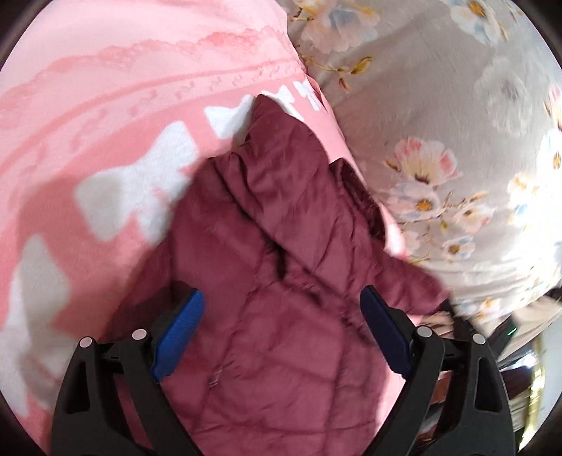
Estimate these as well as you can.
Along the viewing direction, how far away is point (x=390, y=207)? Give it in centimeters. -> about 70.5 centimeters
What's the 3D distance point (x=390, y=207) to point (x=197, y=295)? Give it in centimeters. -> about 75.3 centimeters
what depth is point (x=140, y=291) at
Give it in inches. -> about 4.2 inches
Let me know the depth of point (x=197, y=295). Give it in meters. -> about 0.102 meters
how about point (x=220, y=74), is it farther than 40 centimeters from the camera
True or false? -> false
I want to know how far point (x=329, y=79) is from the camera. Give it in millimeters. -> about 468 millimeters
